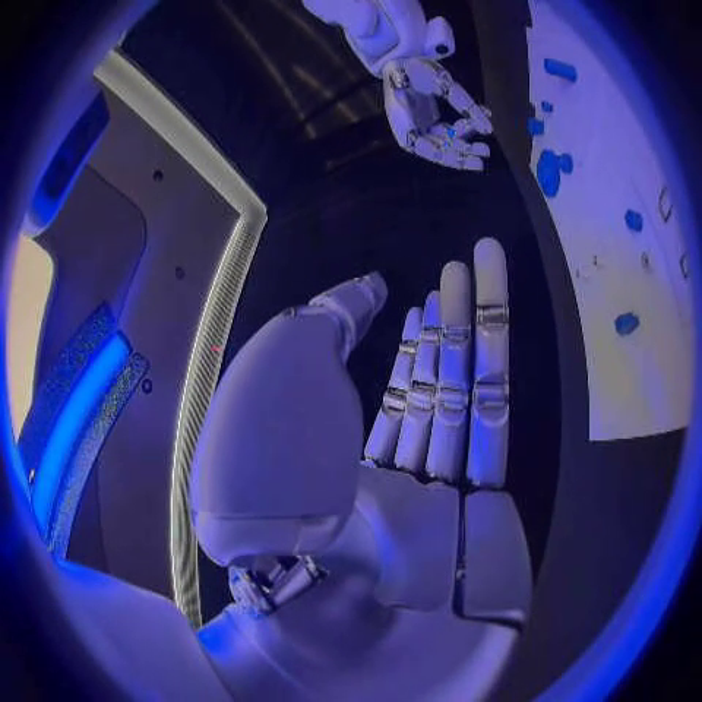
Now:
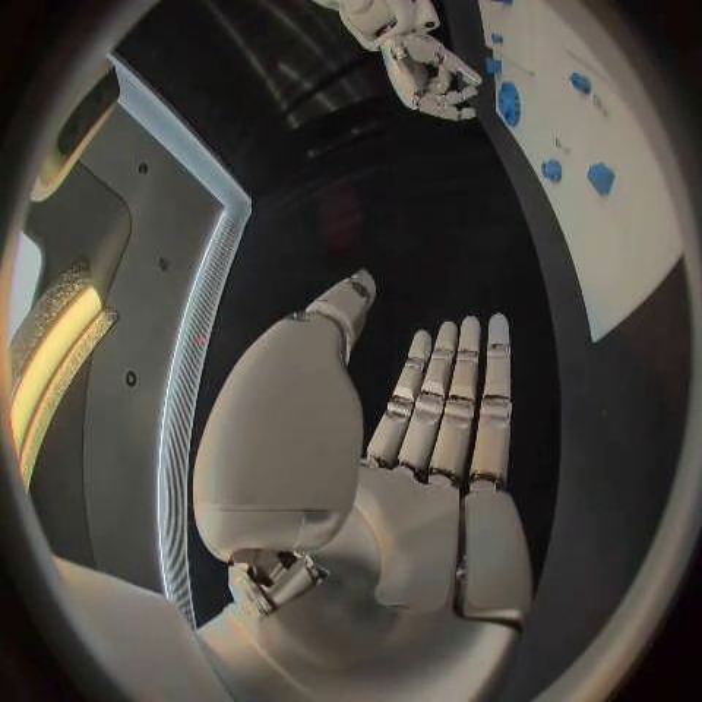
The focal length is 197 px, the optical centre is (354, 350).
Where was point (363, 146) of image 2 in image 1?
[382, 161]
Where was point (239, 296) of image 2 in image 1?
[255, 307]
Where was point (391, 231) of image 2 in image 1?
[410, 259]
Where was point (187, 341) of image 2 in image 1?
[204, 348]
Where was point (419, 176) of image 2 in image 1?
[439, 199]
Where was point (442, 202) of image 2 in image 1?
[462, 231]
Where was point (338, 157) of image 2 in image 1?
[356, 170]
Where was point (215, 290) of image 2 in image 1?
[231, 298]
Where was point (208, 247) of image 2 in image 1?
[224, 256]
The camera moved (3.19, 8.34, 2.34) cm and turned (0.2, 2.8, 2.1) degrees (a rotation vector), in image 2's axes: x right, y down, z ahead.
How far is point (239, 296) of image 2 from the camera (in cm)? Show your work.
In image 1: (255, 307)
Lens distortion: too large to triangulate
Estimated depth ~ 110.0 cm
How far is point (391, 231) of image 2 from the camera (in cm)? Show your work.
In image 1: (410, 259)
Lens distortion: too large to triangulate
Estimated depth ~ 72.8 cm
